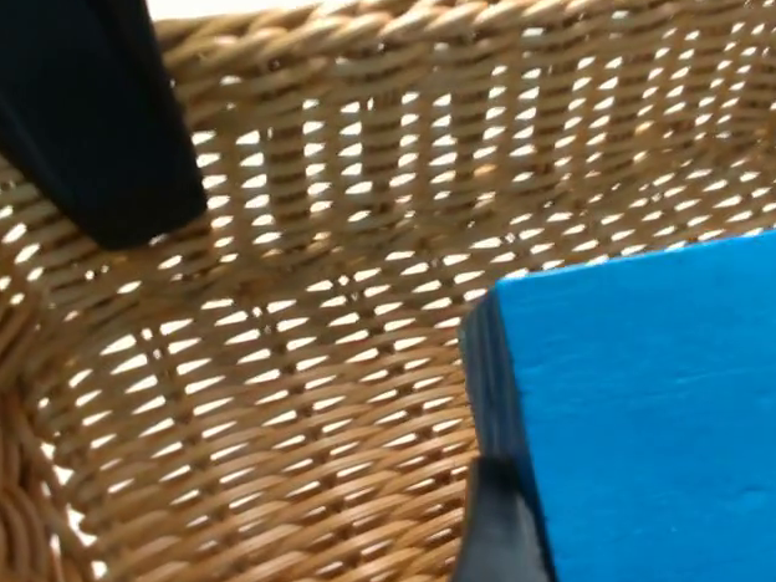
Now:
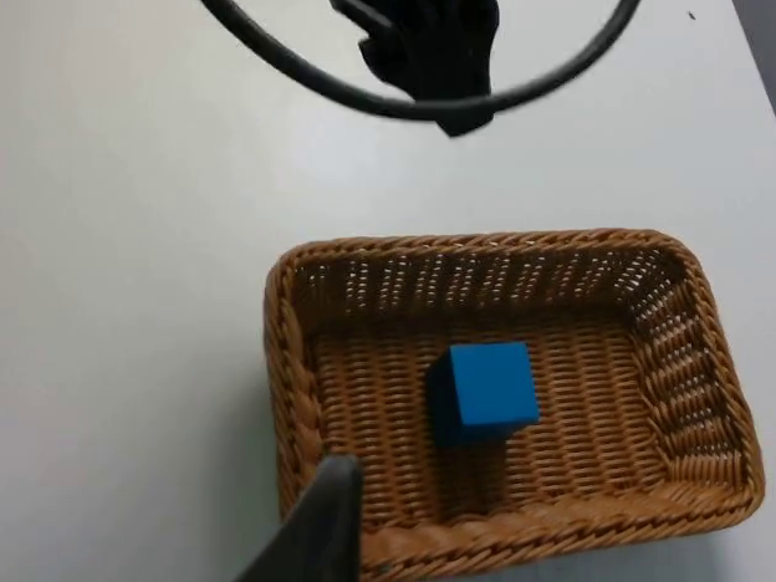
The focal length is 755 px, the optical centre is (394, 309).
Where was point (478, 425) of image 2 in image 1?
out of view
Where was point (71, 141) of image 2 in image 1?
out of view
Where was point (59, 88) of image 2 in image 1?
out of view
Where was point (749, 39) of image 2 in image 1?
out of view
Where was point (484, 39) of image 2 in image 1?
moved
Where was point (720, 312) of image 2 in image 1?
out of view
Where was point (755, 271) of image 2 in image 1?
out of view
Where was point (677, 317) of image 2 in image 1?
out of view
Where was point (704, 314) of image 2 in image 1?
out of view
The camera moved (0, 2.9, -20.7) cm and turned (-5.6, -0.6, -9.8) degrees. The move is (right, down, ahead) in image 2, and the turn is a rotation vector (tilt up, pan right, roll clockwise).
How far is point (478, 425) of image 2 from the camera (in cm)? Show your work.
In image 1: out of view, so can't triangulate
Depth by eye ≈ 43.9 cm
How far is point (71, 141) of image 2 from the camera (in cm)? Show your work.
In image 1: out of view, so can't triangulate
Depth by eye ≈ 50.9 cm
